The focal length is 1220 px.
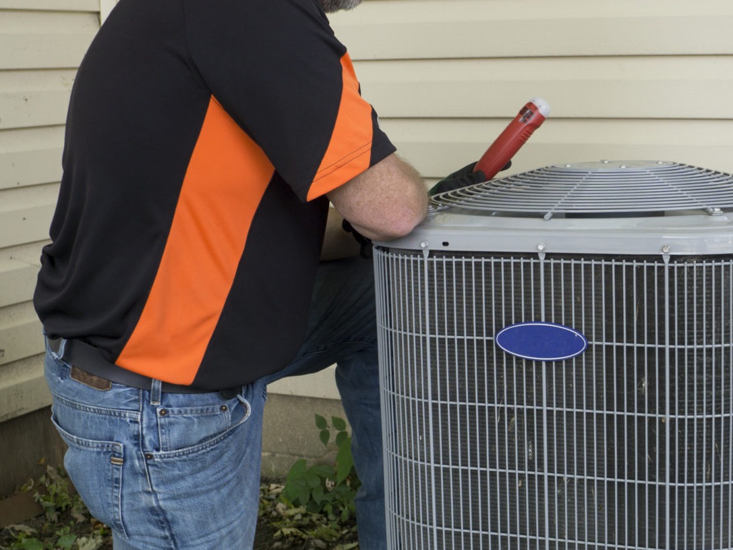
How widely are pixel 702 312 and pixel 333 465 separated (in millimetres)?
1771

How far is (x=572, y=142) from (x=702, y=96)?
0.38m

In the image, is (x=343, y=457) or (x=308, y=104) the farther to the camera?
(x=343, y=457)

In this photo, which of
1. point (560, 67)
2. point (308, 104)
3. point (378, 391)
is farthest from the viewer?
point (560, 67)

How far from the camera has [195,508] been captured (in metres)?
2.36

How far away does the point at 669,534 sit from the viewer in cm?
216

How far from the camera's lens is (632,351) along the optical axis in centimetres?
213

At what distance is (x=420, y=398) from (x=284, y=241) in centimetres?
39

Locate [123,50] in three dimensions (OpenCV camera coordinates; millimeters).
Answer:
(-429, -397, 2245)

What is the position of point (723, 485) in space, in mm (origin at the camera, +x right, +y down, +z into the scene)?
(637, 375, 2121)

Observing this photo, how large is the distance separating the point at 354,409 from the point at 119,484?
2.23 feet

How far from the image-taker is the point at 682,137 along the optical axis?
3208 mm

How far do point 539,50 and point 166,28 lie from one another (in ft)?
4.60

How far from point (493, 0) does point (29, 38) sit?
4.49 feet

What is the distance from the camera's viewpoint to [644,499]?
2171 millimetres

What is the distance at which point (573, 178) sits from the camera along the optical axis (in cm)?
239

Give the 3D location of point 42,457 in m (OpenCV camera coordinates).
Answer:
(-1.01, 0.57, 3.90)

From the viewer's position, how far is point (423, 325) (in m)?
2.29

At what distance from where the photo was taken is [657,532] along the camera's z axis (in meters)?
2.17

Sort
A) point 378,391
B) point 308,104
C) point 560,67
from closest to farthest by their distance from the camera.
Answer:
point 308,104 < point 378,391 < point 560,67

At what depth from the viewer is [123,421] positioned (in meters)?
2.32

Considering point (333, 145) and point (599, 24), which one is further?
point (599, 24)
